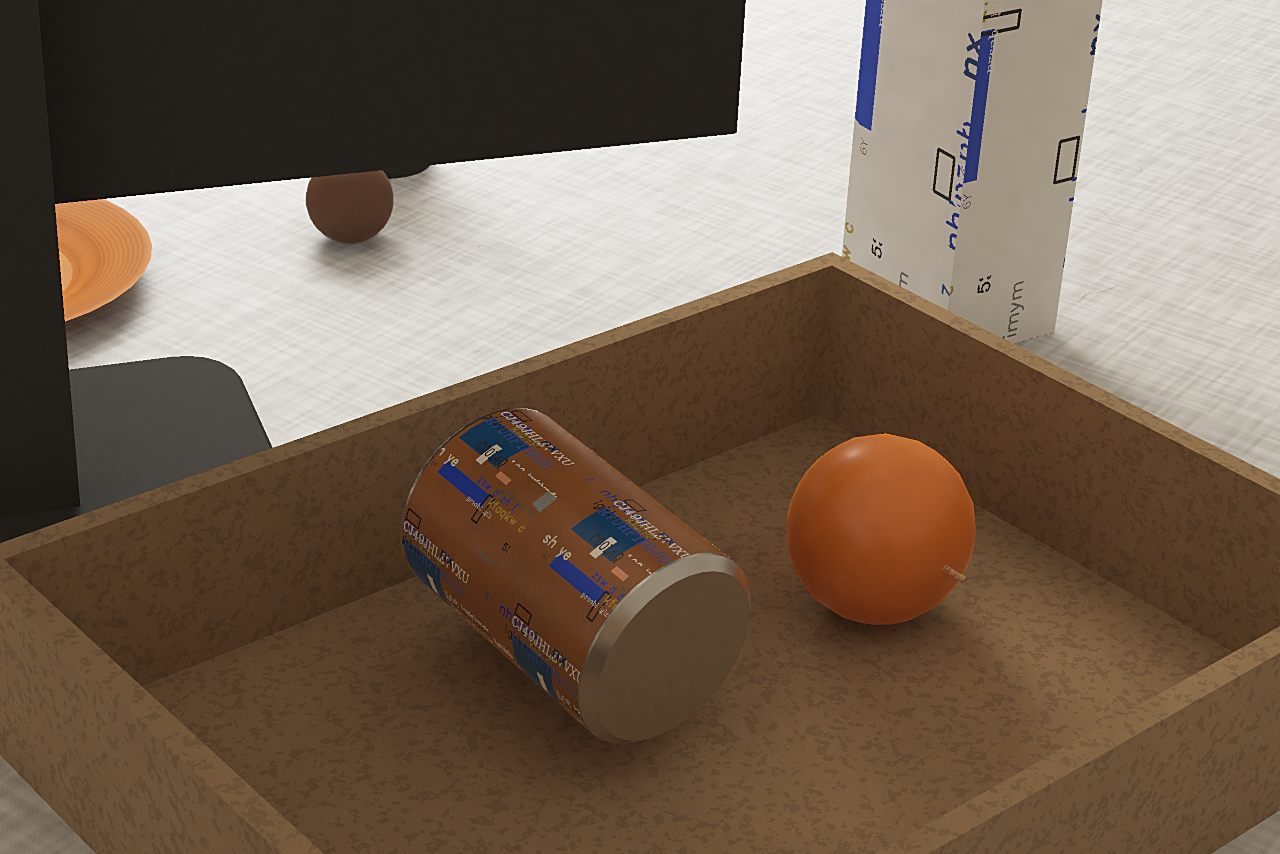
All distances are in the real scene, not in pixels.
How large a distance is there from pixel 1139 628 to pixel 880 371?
16.4cm

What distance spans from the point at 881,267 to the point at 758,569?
0.761ft

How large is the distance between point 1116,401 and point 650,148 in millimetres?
445

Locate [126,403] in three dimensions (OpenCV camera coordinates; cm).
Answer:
(-21.7, -1.0, 101.5)

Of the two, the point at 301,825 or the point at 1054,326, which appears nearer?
the point at 301,825

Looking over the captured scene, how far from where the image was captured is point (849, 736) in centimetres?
84.6

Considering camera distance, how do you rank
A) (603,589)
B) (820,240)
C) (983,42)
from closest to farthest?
(603,589) < (983,42) < (820,240)

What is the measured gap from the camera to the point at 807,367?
1029mm

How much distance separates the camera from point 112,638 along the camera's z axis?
2.741 ft

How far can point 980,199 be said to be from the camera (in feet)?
3.488

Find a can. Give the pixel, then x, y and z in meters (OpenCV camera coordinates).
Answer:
(575, 574), at (-0.021, 0.048, 0.784)

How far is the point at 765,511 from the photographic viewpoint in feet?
3.199

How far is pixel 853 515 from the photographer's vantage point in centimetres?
86.7

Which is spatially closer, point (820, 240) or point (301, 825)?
point (301, 825)

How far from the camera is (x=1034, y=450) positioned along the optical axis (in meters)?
0.952

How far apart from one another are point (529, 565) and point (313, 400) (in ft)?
0.909

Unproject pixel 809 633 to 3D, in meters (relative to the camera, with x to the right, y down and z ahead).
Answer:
(0.063, 0.077, 0.901)

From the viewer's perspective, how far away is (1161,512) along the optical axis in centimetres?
90.9
